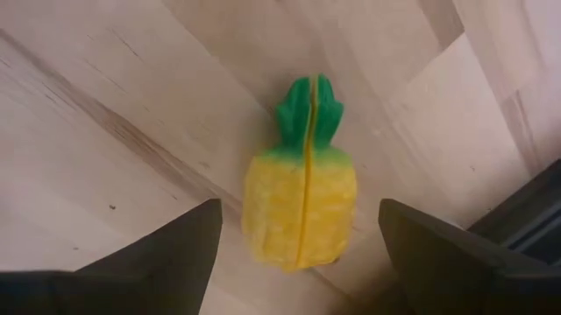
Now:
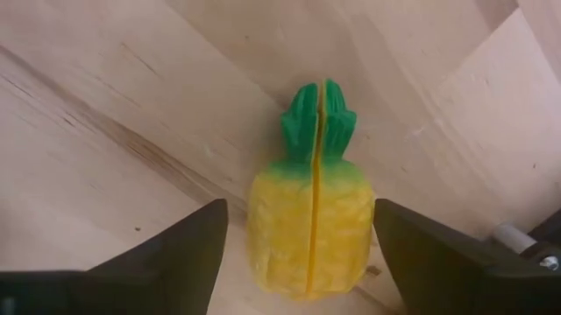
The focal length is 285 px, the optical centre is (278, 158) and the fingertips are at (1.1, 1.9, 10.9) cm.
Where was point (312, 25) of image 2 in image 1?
[290, 30]
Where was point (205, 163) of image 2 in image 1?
[184, 148]
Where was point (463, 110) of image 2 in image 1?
[416, 116]
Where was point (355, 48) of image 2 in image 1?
[326, 53]
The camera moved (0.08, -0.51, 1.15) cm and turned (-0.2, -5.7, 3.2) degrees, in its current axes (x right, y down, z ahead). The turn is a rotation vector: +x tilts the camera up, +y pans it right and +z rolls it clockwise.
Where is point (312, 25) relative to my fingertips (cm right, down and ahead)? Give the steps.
In image 1: (290, 30)
Lens distortion: small
Without the rotation = (290, 30) rotated by (0.2, 5.7, -3.2) degrees = (311, 27)
Disparity in y = 27 − 25 = 2 px, too small to triangulate
Depth by eye ≈ 10.8 cm
Right of the camera = (x − centre x) × depth / focal length = (312 − 278) × 10.8 / 285 = 1.3 cm
Down from the camera = (y − centre y) × depth / focal length = (25 − 158) × 10.8 / 285 = -5.0 cm
From the fingertips = (right, down, depth) − fingertips = (1.3, -5.0, 10.8) − (1.1, 1.9, 10.9) = (0.2, -6.9, -0.1) cm
Would closing now pinch that exact spot? no
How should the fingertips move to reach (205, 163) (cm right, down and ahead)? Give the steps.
In image 1: (184, 148)
Lens distortion: small
Without the rotation = (184, 148) rotated by (0.2, 5.7, -3.2) degrees = (214, 152)
Disparity in y = 152 − 163 = -11 px
Pixels from centre = 152 − 158 = -6 px
Depth = (focal length × move down − pixels from centre × move ahead) / disparity = (285 × (-0.51) − (-6) × 1.15) / (-11) = (-145.35 − (-6.9)) / (-11) = -138.45 / (-11) = 12.6 cm
Right of the camera = (x − centre x) × depth / focal length = (205 − 278) × 12.6 / 285 = -3.2 cm
Down from the camera = (y − centre y) × depth / focal length = (163 − 158) × 12.6 / 285 = 0.2 cm
From the fingertips = (right, down, depth) − fingertips = (-3.2, 0.2, 12.6) − (1.1, 1.9, 10.9) = (-4.3, -1.7, 1.7) cm
Would closing now pinch that exact spot? no
